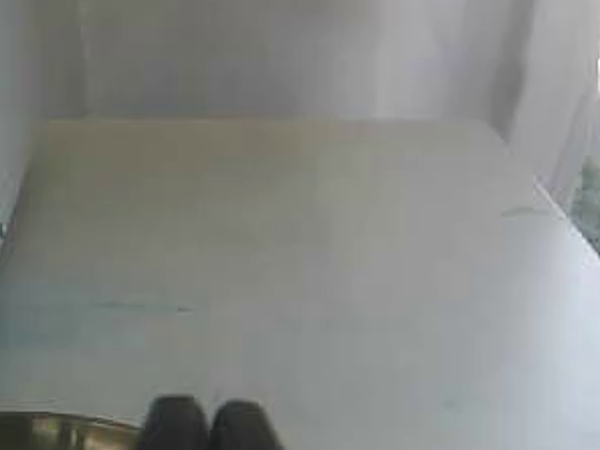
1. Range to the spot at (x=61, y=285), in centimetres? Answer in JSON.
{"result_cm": 54.1}
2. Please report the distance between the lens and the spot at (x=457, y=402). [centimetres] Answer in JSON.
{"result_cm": 46.9}
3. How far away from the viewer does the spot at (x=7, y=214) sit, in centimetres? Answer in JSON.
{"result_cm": 58.7}
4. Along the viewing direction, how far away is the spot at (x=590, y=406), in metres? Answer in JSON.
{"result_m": 0.475}
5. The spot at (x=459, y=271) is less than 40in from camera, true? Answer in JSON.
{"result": true}
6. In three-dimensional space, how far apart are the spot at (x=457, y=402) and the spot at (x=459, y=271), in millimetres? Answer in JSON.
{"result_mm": 131}
